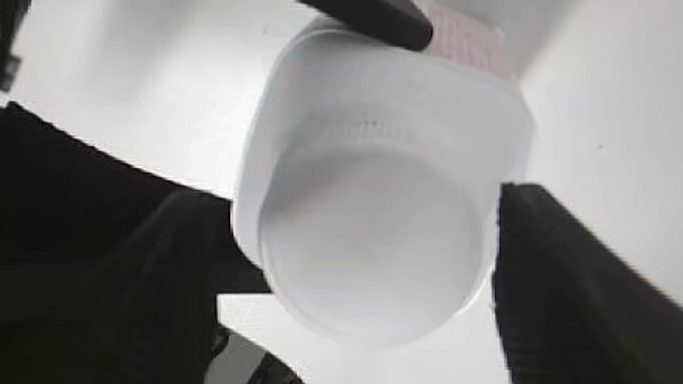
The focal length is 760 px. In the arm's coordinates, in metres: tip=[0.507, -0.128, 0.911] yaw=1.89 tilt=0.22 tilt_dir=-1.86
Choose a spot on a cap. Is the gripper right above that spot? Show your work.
Cap: at (369, 243)
Spot straight below the gripper: (365, 218)
Error right in the image ≈ 0.001 m
Error up in the image ≈ -0.004 m
Image right, in the arm's axes = (cos(yaw), sin(yaw)) = (cos(1.89), sin(1.89)) = (-0.314, 0.949)
Image up, in the arm's axes = (-sin(yaw), cos(yaw)) = (-0.949, -0.314)
Move = error right * image right + error up * image up = 0.001 * (-0.314, 0.949) + (-0.004) * (-0.949, -0.314) = (0.003, 0.002) m
Goal = tip + move = (0.507, -0.128) + (0.003, 0.002) = (0.510, -0.126) m
Length of the move = sqrt(0.003^2 + 0.002^2) = 0.004 m
Lined up (within 0.02 m)? 0.004 < 0.02, so yes
